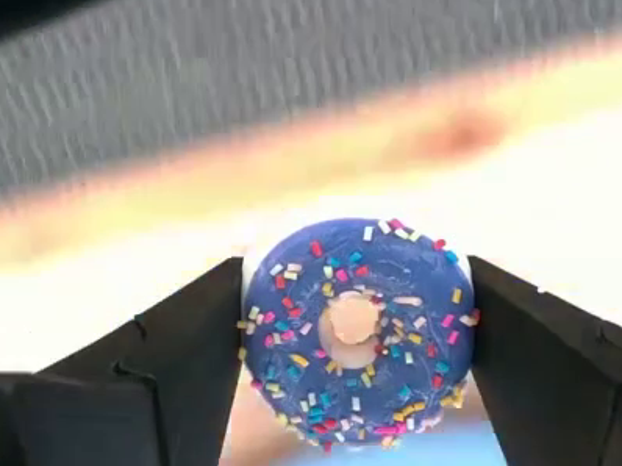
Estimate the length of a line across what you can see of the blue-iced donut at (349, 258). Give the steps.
Actual span ≈ 4.2 cm
Opposite edges: (245, 338), (474, 326)
Apparent span = √((474 - 245)² + (338 - 326)²) = 229 px
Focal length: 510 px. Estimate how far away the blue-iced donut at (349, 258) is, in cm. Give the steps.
Distance = focal length × actual span / apparent span = 510 × 4.2 / 229 = 9.4 cm
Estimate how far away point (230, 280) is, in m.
0.092
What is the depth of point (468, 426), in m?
0.180
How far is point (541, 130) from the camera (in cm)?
16.4
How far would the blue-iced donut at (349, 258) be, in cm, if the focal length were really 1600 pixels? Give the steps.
Distance = focal length × actual span / apparent span = 1600 × 4.2 / 229 = 29.3 cm
